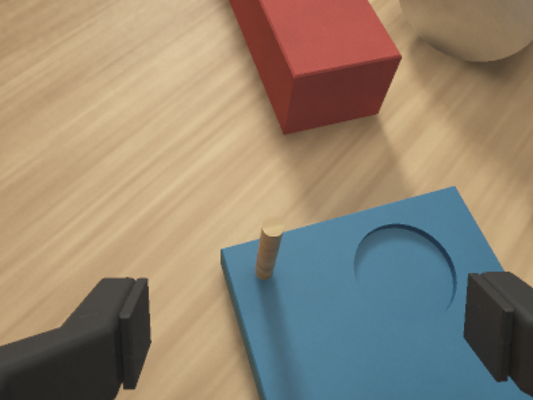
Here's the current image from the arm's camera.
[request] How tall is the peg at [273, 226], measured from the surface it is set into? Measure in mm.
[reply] 36 mm
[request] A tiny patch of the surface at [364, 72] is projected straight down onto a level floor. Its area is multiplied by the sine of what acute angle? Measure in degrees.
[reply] 0 degrees
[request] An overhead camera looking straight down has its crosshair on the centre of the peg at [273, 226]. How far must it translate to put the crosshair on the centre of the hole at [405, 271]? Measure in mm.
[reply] 49 mm
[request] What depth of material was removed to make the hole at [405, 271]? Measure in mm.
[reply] 4 mm
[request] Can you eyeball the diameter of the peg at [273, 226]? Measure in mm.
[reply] 6 mm
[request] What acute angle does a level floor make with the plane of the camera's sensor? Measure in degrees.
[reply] 28 degrees
